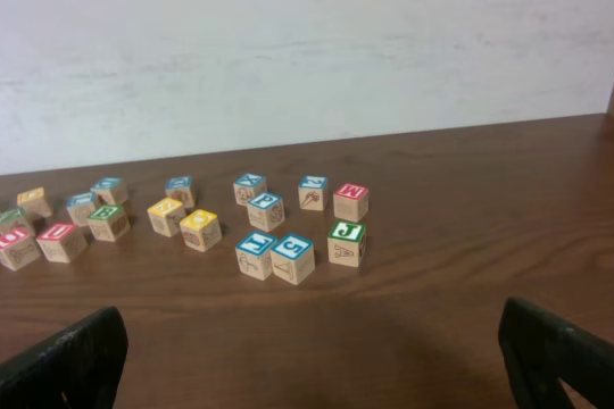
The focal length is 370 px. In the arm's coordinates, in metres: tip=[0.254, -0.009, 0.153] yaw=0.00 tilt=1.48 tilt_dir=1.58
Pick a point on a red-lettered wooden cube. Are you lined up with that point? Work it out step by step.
Red-lettered wooden cube: at (61, 240)
Where the gripper would land if lowered straight down: below the image
Offset right in the image ≈ -0.266 m
Offset up in the image ≈ 0.244 m
Image right, in the arm's axes = (cos(yaw), sin(yaw)) = (cos(0.00), sin(0.00)) = (1.000, 0.000)
Image up, in the arm's axes = (-sin(yaw), cos(yaw)) = (0.000, 1.000)
Move = offset right · image right + offset up · image up = -0.266 · (1.000, 0.000) + 0.244 · (0.000, 1.000) = (-0.266, 0.244) m
Goal = tip + move = (0.254, -0.009) + (-0.266, 0.244) = (-0.012, 0.235) m
Length of the move = √((-0.266)² + 0.244²) = 0.361 m
Lined up (within 0.02 m)? 0.361 ≥ 0.02, so no
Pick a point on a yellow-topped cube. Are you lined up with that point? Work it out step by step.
Yellow-topped cube: at (200, 231)
Where the gripper would land if lowered straight down: below the image
Offset right in the image ≈ -0.120 m
Offset up in the image ≈ 0.247 m
Image right, in the arm's axes = (cos(yaw), sin(yaw)) = (cos(0.00), sin(0.00)) = (1.000, 0.000)
Image up, in the arm's axes = (-sin(yaw), cos(yaw)) = (0.000, 1.000)
Move = offset right · image right + offset up · image up = -0.120 · (1.000, 0.000) + 0.247 · (0.000, 1.000) = (-0.120, 0.247) m
Goal = tip + move = (0.254, -0.009) + (-0.120, 0.247) = (0.134, 0.238) m
Length of the move = √((-0.120)² + 0.247²) = 0.275 m
Lined up (within 0.02 m)? 0.275 ≥ 0.02, so no
